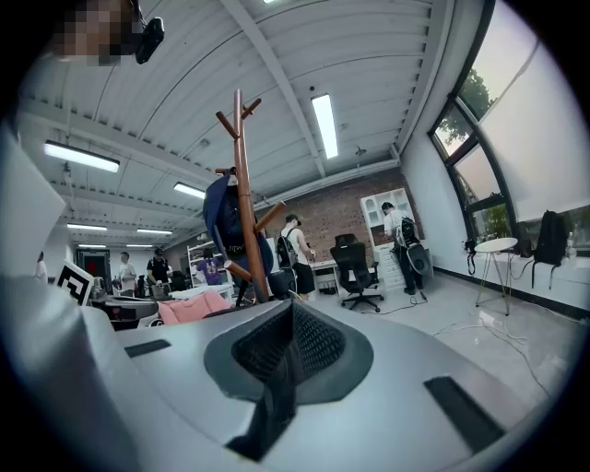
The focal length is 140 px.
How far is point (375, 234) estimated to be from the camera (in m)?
2.713

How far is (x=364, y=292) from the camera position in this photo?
224.1 centimetres

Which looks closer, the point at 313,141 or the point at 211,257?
the point at 313,141

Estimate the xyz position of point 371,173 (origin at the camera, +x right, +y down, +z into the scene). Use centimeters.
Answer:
(186.1, -146.5, 295.0)

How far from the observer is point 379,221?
261.3cm

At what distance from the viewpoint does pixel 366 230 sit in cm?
294.7

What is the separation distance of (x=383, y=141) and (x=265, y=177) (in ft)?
8.766

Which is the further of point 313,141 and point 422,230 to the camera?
point 422,230

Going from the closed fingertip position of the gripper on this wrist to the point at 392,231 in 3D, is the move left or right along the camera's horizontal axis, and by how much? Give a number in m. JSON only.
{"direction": "right", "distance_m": 1.539}

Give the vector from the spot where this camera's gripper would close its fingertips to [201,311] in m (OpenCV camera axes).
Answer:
(-0.854, 0.655, 0.950)

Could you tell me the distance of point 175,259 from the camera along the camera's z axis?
4907mm

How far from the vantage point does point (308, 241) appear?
339.6 cm

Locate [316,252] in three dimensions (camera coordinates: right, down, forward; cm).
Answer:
(53.3, 42.1, 331.3)

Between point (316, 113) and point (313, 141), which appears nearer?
point (316, 113)

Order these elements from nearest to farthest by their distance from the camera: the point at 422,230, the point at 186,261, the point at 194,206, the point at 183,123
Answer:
the point at 183,123 < the point at 422,230 < the point at 194,206 < the point at 186,261

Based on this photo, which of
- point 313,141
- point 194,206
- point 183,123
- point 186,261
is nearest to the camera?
point 183,123

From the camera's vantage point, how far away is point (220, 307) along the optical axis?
114.6 cm

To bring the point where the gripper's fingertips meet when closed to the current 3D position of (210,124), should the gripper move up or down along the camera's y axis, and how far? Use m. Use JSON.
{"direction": "up", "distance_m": 1.486}

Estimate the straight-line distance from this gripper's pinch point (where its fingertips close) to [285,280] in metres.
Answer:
0.198

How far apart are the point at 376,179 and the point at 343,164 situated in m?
0.871

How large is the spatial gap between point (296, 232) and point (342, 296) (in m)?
1.592

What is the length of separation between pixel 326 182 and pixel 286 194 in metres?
0.999

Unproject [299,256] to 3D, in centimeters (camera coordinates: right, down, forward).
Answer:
(6.6, 31.6, 197.6)

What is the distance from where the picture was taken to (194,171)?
196.5 centimetres

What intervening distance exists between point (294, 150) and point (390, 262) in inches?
103.87

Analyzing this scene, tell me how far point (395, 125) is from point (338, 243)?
97.04 inches

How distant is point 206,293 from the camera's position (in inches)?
47.44
